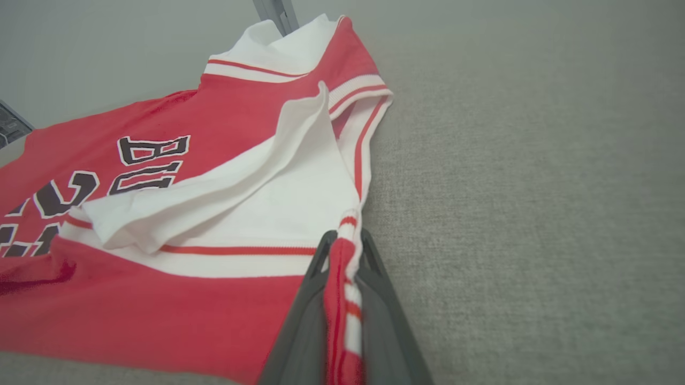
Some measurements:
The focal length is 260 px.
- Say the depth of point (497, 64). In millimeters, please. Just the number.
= 177
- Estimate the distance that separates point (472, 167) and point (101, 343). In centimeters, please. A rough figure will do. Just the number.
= 16
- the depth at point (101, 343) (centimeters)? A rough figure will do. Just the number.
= 9
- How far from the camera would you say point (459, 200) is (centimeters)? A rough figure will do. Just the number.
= 11
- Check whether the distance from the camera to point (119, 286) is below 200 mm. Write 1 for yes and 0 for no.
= 1
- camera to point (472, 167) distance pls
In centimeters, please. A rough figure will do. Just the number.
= 12
